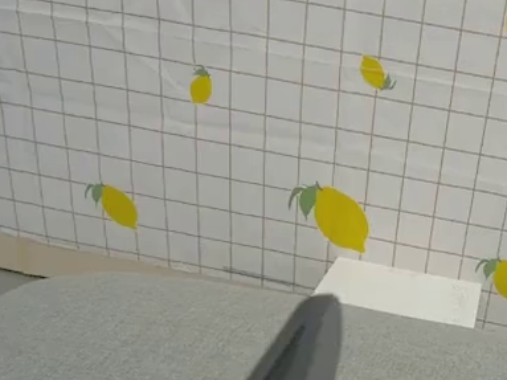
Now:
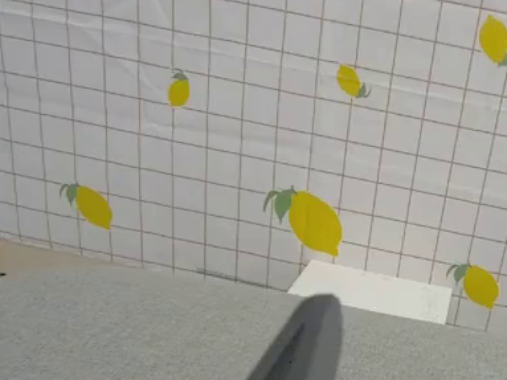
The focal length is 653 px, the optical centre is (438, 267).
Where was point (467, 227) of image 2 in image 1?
[497, 220]
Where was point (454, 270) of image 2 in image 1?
[484, 265]
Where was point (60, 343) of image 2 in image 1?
[79, 358]
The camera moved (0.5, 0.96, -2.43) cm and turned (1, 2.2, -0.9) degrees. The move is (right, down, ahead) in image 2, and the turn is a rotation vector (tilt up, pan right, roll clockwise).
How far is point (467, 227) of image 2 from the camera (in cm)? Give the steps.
In image 1: (497, 220)
Lens distortion: small
Corrected for the turn = (497, 220) rotated by (-1, -2.2, 0.9) degrees = (472, 232)
Disparity in x = 472 - 467 = 5 px, too small to triangulate
Depth by eye ≈ 95.3 cm
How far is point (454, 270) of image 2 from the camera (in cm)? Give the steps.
In image 1: (484, 265)
Lens distortion: small
Corrected for the turn = (484, 265) rotated by (-1, -2.2, 0.9) degrees = (459, 277)
Disparity in y = 277 - 270 = 7 px, too small to triangulate
Depth by eye ≈ 98.5 cm
